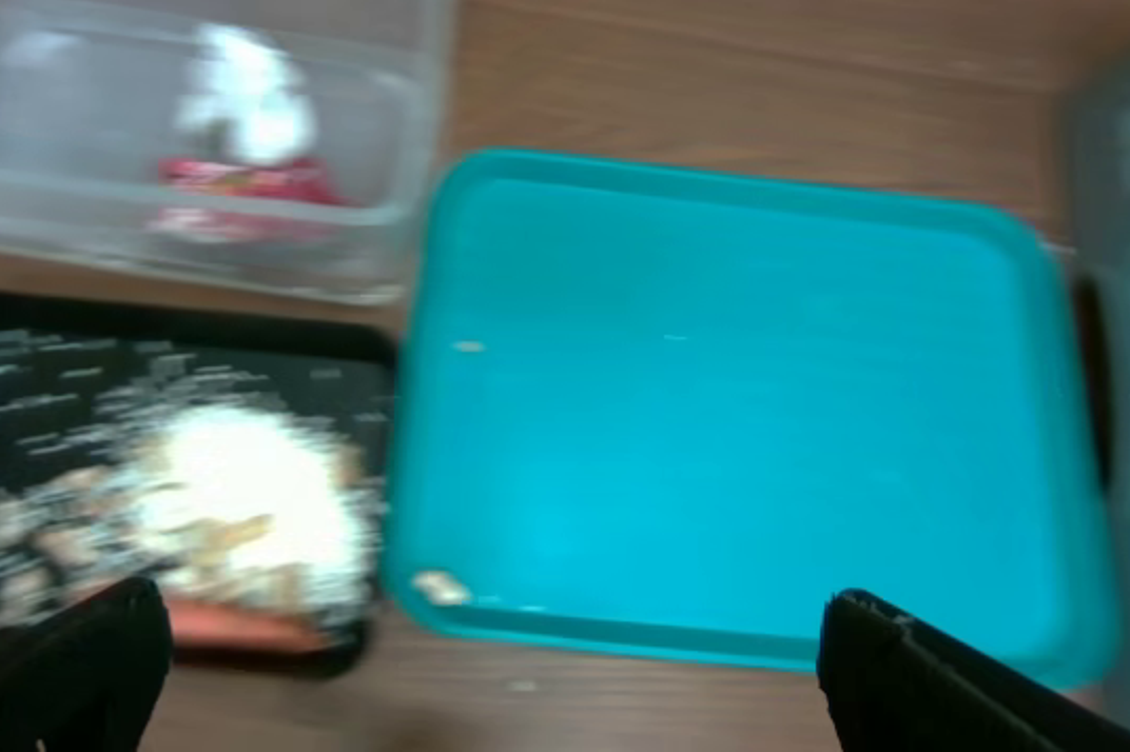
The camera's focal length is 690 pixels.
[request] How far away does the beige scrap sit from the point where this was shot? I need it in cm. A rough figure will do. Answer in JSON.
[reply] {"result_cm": 38}
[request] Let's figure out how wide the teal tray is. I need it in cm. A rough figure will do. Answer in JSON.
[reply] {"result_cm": 42}
